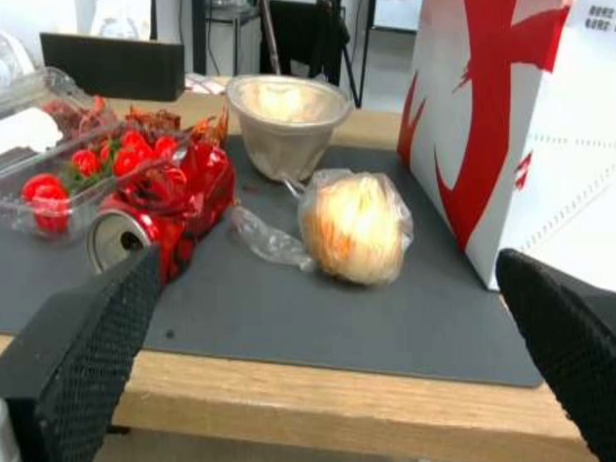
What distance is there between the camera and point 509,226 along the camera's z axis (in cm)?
30.9

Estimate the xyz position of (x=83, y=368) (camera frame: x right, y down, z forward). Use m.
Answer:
(-0.044, 0.020, 0.077)

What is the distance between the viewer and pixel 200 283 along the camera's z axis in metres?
0.302

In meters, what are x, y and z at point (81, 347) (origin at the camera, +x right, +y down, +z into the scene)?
(-0.044, 0.017, 0.076)

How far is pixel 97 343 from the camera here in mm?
82

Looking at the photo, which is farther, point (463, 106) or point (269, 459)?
point (269, 459)

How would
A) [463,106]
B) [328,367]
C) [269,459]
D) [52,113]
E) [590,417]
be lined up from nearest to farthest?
[590,417] < [328,367] < [463,106] < [52,113] < [269,459]

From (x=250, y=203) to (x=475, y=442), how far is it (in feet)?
0.906

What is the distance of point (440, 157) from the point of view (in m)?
0.407

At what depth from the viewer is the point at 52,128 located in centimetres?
44.7

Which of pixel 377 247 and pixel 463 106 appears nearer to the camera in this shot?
pixel 377 247

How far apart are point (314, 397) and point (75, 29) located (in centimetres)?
82.4

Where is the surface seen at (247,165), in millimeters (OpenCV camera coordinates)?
(-77, -62, 511)

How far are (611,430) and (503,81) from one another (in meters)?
0.275

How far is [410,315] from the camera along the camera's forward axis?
0.969 feet

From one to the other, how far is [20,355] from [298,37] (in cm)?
282.5

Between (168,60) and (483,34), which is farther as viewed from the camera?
(168,60)

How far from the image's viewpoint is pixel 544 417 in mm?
231

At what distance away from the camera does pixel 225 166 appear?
1.177ft

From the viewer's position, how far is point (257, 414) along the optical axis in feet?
0.728

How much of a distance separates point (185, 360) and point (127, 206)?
8.5 cm

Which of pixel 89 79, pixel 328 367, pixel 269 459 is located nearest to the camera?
pixel 328 367

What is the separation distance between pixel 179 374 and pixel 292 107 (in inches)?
15.61
